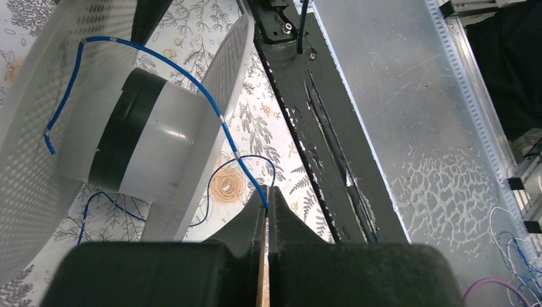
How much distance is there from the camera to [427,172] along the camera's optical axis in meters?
0.490

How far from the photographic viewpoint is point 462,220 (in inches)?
20.22

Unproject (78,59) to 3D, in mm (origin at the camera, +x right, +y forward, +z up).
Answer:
(-82, 115, 41)

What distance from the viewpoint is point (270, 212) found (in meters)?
0.105

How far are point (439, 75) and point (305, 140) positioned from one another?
39.0 centimetres

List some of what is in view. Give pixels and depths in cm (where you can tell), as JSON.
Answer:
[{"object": "thin blue cable", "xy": [191, 77]}, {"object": "black base rail", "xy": [319, 128], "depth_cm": 39.3}]

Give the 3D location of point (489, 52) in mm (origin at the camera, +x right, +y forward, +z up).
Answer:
(638, 797, 304)

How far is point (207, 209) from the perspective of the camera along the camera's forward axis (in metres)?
0.296

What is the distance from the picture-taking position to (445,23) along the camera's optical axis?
0.626m

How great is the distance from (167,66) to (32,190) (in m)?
0.215

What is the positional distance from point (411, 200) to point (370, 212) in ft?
0.332

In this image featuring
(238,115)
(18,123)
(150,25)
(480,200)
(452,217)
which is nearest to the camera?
(18,123)

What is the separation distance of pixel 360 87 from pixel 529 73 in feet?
2.152

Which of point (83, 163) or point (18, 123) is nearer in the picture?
point (18, 123)

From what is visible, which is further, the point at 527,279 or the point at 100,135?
the point at 527,279

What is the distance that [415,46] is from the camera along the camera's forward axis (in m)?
0.548

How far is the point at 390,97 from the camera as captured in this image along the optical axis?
1.565 feet

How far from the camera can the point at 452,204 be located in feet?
1.669
